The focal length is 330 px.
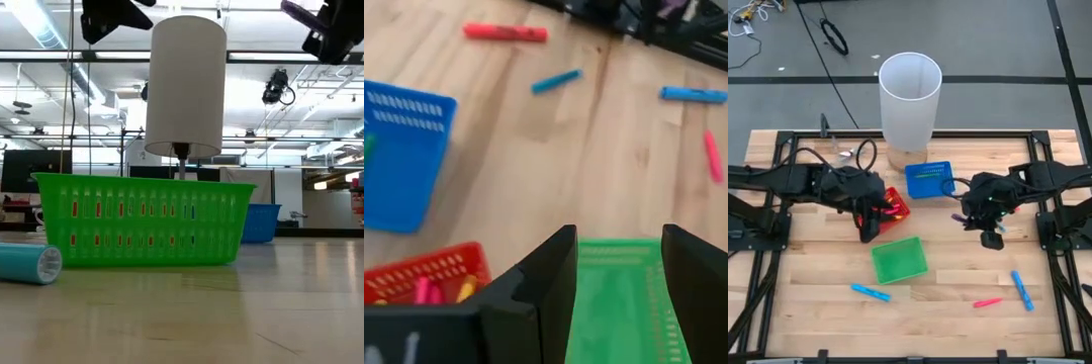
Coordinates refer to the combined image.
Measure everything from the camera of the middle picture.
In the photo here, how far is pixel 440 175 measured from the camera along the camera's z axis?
1.288 ft

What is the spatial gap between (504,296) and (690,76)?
0.577 metres

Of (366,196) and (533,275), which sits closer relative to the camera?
(533,275)

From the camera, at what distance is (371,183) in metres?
0.375

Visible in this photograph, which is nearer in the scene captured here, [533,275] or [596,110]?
[533,275]

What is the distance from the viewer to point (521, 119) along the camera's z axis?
44.4 centimetres

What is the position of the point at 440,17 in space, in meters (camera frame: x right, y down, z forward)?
(-0.154, -0.244, 0.511)

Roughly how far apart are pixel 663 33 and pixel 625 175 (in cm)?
28.6

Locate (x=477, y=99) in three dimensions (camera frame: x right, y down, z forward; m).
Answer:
(-0.088, -0.109, 0.449)

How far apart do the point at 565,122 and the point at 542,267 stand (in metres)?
0.391

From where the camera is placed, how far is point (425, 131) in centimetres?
41.1

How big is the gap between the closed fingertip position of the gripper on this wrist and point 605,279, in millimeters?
265

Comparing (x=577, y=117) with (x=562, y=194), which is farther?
(x=577, y=117)

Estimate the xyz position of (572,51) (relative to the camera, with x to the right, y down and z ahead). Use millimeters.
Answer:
(42, -206, 519)

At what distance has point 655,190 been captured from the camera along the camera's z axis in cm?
42.0

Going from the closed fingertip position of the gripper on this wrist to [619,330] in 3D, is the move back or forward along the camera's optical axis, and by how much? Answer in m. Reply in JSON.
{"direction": "forward", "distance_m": 0.223}

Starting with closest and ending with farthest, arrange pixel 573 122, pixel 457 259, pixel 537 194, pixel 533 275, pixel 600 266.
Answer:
1. pixel 533 275
2. pixel 457 259
3. pixel 600 266
4. pixel 537 194
5. pixel 573 122

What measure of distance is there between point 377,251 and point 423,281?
2.69 inches

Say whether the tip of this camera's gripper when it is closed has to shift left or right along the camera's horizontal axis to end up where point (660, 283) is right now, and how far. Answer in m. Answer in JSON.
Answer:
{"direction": "right", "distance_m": 0.095}

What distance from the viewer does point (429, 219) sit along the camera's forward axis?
367 mm

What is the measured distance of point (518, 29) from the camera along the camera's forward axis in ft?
1.642

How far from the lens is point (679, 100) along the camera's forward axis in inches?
19.85

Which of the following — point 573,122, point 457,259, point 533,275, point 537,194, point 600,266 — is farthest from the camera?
point 573,122

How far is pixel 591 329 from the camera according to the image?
328mm

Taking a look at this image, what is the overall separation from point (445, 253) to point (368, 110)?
0.205 m

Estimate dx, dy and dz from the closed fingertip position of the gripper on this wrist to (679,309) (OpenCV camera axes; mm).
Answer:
(11, 15, -21)

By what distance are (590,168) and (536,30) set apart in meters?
0.239
